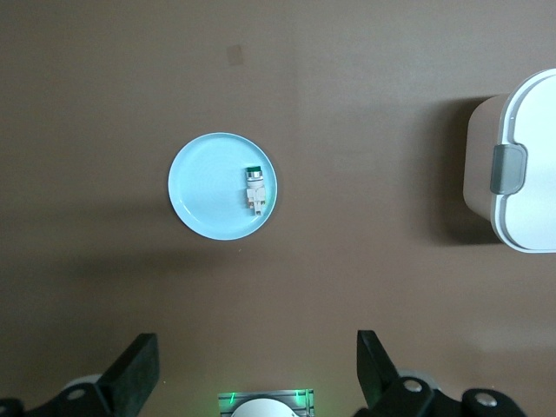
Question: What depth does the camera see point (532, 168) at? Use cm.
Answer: about 42.8 cm

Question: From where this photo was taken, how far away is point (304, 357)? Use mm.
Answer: about 669 mm

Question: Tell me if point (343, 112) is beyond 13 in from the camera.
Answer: yes

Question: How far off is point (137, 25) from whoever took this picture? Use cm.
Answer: about 52.6 cm

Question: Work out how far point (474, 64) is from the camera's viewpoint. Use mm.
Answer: about 539 mm

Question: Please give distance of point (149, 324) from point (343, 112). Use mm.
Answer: about 534 mm

